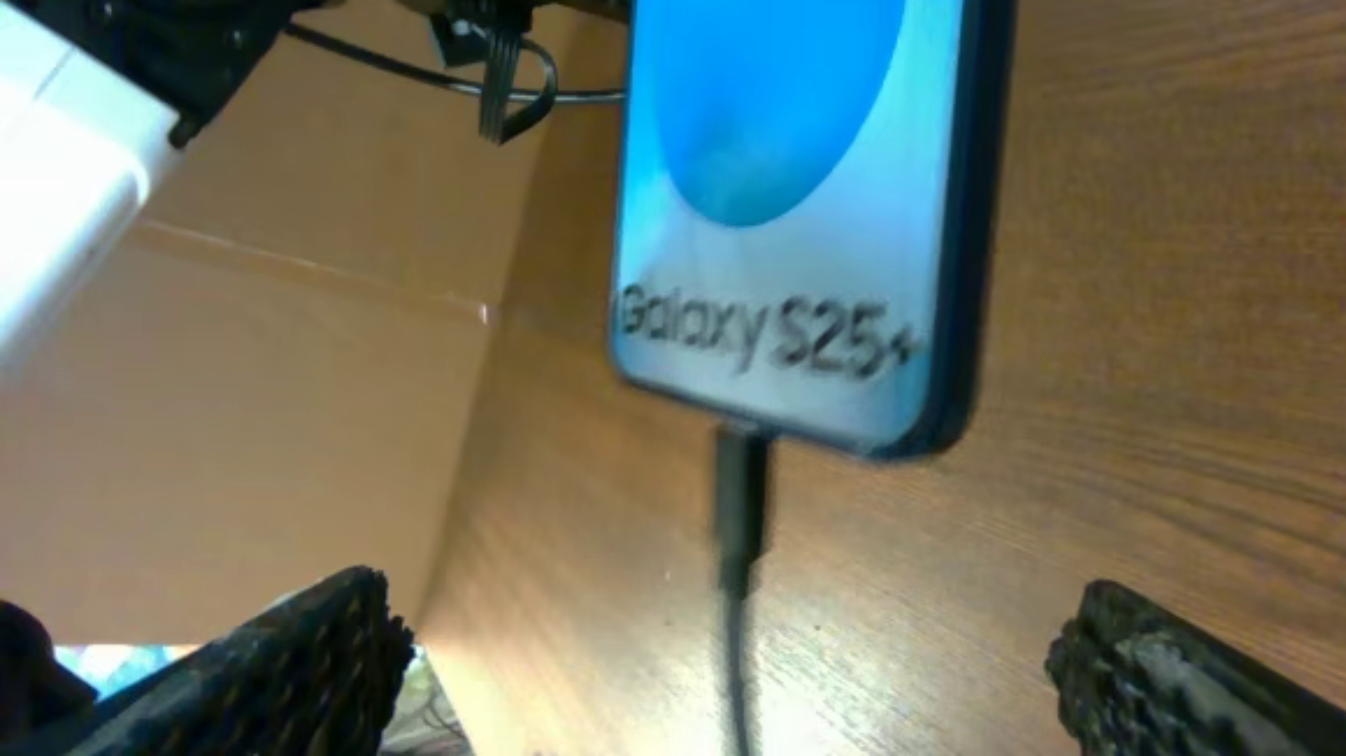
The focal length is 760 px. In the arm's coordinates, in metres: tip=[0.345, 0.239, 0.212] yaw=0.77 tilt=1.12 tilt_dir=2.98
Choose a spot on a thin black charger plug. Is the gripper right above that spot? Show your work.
Thin black charger plug: pixel (742, 498)
Going straight down, the gripper lands at: (1325, 626)
Offset right in the image ≈ -0.013 m
Offset up in the image ≈ 0.017 m
Image right, in the arm's axes = (cos(yaw), sin(yaw)) = (cos(0.77), sin(0.77)) = (0.718, 0.696)
Image up, in the arm's axes = (-sin(yaw), cos(yaw)) = (-0.696, 0.718)
Move = offset right × image right + offset up × image up = -0.013 × (0.718, 0.696) + 0.017 × (-0.696, 0.718) = (-0.021, 0.003) m
Target = tip + move = (0.345, 0.239) + (-0.021, 0.003) = (0.324, 0.242) m
Length of the move = √((-0.021)² + 0.003²) = 0.021 m
Lined up (within 0.02 m)? 0.021 ≥ 0.02, so no
